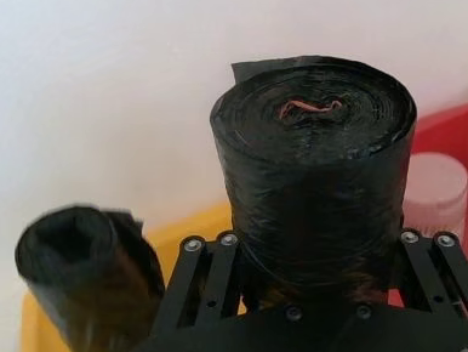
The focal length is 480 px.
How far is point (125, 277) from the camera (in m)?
0.195
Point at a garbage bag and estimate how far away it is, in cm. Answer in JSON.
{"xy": [313, 159], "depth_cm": 11.2}
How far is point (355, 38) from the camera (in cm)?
35.4
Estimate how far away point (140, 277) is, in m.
0.205
